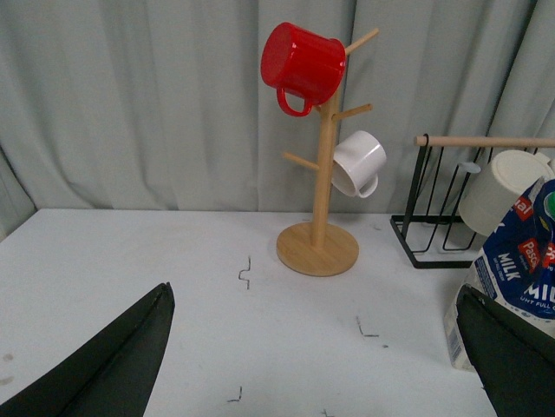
**Estimate the camera's range to the milk at (519,270).**
Approximately 29.7 centimetres

**Estimate how far the milk at (519,270) sits to the left or right of the gripper tips.**
20.1 centimetres to the right

